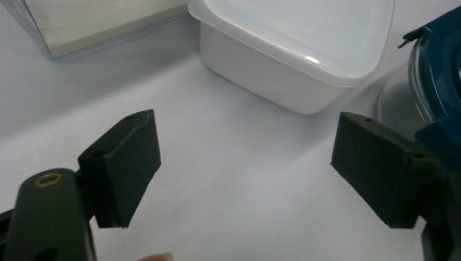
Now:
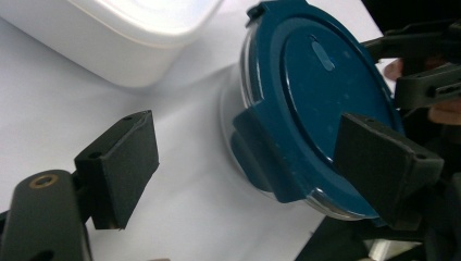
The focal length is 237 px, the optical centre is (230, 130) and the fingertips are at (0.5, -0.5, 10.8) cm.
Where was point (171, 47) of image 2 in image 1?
[353, 86]
